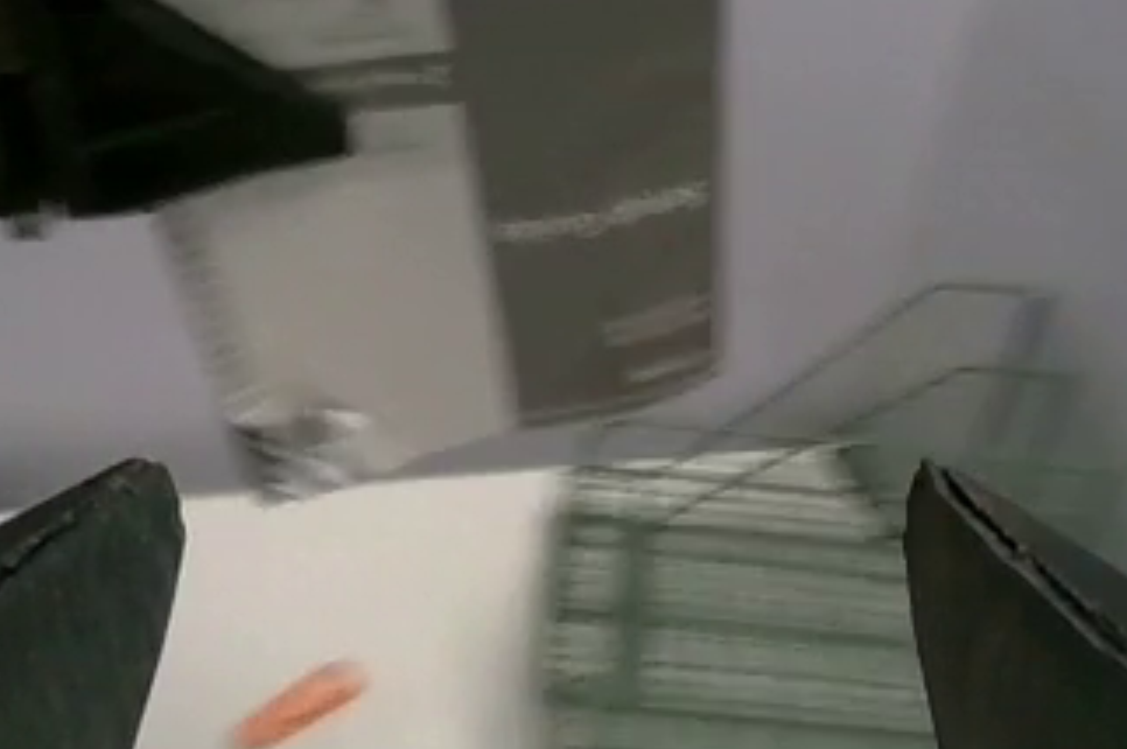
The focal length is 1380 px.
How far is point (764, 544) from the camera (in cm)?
103.3
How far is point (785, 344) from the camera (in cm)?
114.1
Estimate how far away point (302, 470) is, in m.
0.499
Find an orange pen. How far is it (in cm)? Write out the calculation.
Location: (313, 694)
Opposite edges: (231, 746), (360, 669)
Span in pixels = √((360 − 231)² + (746 − 669)²) = 150 px
Real span ≈ 9.3 cm
Distance from the camera = focal length × real span ÷ span in pixels = 1380 × 9.3 ÷ 150 = 85.6 cm
